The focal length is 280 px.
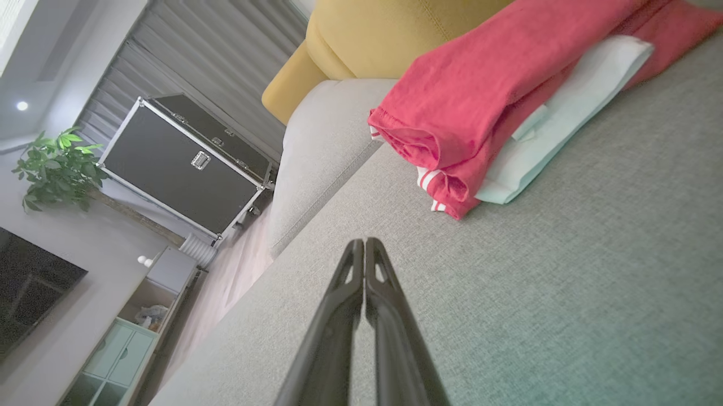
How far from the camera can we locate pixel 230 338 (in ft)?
1.215

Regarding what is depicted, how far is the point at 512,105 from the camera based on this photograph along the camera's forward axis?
17.2 centimetres

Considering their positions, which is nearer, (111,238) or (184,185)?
(184,185)

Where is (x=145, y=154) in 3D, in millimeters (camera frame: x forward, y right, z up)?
(2295, -1824, 595)

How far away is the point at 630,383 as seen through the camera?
3.85 inches

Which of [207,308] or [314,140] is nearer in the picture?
[314,140]

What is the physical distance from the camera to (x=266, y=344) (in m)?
0.283

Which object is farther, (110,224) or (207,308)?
(110,224)

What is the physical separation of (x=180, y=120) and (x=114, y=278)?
1600mm

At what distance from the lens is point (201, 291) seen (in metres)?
2.661

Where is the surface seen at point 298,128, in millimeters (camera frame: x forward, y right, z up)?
(1380, -316, 481)

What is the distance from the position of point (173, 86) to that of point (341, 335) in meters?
4.006

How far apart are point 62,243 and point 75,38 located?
2.068m

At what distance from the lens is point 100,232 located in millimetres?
2754

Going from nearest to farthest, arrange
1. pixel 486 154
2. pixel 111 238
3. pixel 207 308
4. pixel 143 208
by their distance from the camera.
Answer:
pixel 486 154 < pixel 207 308 < pixel 111 238 < pixel 143 208

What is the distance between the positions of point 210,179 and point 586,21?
279.7 cm

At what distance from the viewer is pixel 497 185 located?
179mm

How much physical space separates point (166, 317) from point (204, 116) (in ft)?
6.562

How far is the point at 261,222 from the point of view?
252.7cm

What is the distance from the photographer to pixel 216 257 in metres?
3.107

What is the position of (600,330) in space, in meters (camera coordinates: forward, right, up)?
(0.112, 0.100, -0.044)

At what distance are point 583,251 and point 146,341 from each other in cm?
267.7

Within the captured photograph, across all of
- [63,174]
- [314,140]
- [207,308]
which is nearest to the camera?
[314,140]
